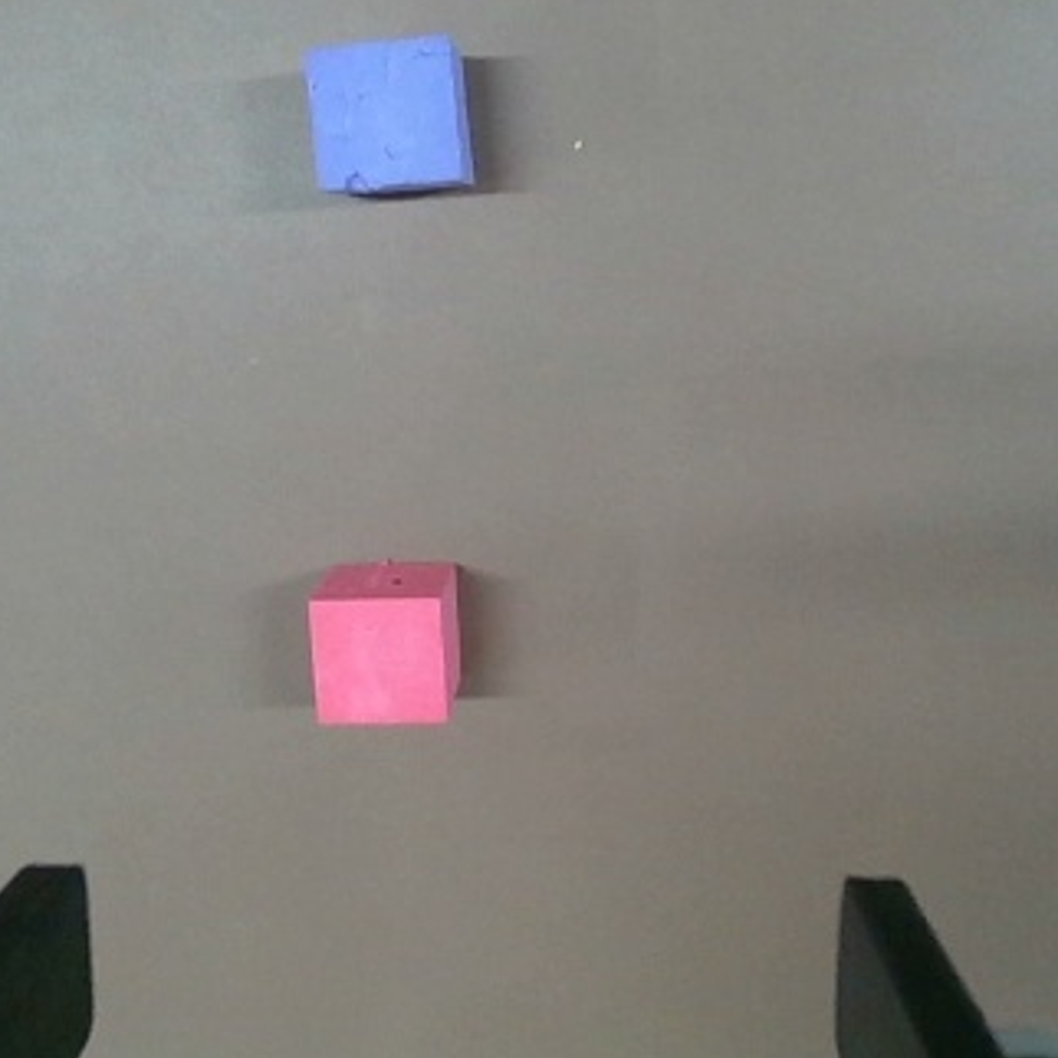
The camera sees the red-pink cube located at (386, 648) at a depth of 0.576 metres.
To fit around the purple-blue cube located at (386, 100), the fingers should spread 0.063 metres.
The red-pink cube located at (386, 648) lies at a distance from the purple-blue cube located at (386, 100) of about 0.239 metres.
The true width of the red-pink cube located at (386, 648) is 0.066 metres.
